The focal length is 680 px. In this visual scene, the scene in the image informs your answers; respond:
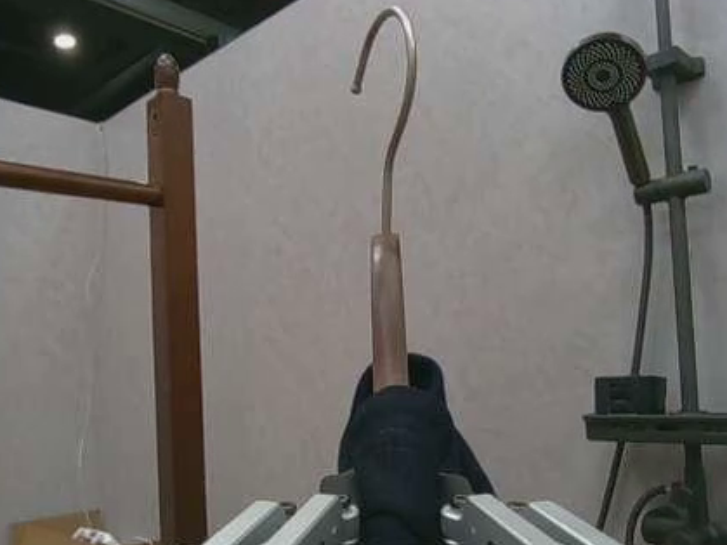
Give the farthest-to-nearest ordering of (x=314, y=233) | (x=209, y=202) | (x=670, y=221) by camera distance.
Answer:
(x=209, y=202), (x=314, y=233), (x=670, y=221)

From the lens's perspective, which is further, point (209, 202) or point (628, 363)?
point (209, 202)

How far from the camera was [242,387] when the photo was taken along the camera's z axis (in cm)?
171.9

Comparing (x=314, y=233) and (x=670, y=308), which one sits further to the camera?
(x=314, y=233)

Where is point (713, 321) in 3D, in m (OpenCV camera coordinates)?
(0.534, 0.076, 1.031)

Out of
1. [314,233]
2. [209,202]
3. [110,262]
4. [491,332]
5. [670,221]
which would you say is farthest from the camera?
[110,262]

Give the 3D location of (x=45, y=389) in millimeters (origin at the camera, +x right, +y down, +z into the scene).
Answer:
(-1094, 404, 2299)

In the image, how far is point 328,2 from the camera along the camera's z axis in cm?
163.3

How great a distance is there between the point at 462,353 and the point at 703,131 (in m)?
0.554

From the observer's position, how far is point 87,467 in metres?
2.268

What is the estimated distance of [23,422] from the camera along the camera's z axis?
223.2 cm

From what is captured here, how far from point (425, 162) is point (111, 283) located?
1260mm

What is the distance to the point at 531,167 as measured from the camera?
49.42 inches

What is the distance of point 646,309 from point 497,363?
28.9 centimetres

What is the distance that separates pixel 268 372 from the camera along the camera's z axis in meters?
1.662

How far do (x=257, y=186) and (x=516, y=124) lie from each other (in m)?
0.726

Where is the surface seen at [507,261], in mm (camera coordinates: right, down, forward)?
(266, -19, 1265)

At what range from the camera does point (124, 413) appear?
2096 mm

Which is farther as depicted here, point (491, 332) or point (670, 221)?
point (491, 332)

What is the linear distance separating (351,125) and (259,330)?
54.5cm

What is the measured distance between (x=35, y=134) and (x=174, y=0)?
45.69 inches

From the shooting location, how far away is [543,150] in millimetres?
1244

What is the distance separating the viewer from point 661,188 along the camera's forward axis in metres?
1.030
